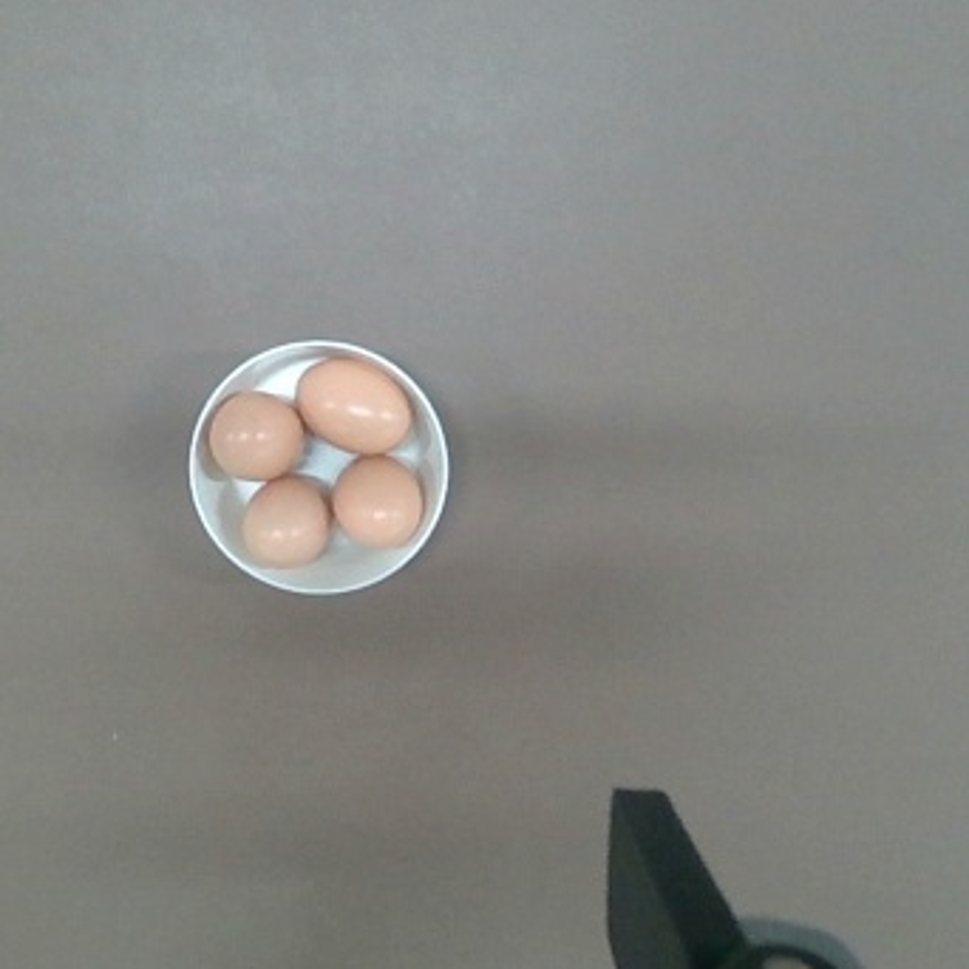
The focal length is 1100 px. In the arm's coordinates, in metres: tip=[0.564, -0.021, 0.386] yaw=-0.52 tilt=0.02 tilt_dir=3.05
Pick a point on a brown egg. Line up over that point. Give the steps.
Brown egg: at (352, 403)
Going straight down, the gripper lands at: (353, 449)
Offset right in the picture: about 0.000 m
Offset up in the picture: about 0.022 m
Picture right, in the arm's axes = (cos(yaw), sin(yaw)) = (cos(-0.52), sin(-0.52)) = (0.868, -0.497)
Picture up, in the arm's axes = (-sin(yaw), cos(yaw)) = (0.497, 0.868)
Move = offset right * picture right + offset up * picture up = 0.000 * (0.868, -0.497) + 0.022 * (0.497, 0.868) = (0.011, 0.019) m
Goal = tip + move = (0.564, -0.021) + (0.011, 0.019) = (0.575, -0.002) m
Distance to move = sqrt(0.011^2 + 0.019^2) = 0.022 m
Lined up before moving (within 0.02 m)? 0.022 >= 0.02, so no
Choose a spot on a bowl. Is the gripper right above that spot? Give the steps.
Bowl: at (347, 565)
Going straight down, the gripper lands at: (353, 449)
Offset right in the picture: about -0.004 m
Offset up in the picture: about -0.056 m
Picture right, in the arm's axes = (cos(yaw), sin(yaw)) = (cos(-0.52), sin(-0.52)) = (0.868, -0.497)
Picture up, in the arm's axes = (-sin(yaw), cos(yaw)) = (0.497, 0.868)
Move = offset right * picture right + offset up * picture up = -0.004 * (0.868, -0.497) + (-0.056) * (0.497, 0.868) = (-0.031, -0.047) m
Goal = tip + move = (0.564, -0.021) + (-0.031, -0.047) = (0.533, -0.068) m
Distance to move = sqrt((-0.031)^2 + (-0.047)^2) = 0.056 m
Lined up (within 0.02 m)? 0.056 >= 0.02, so no
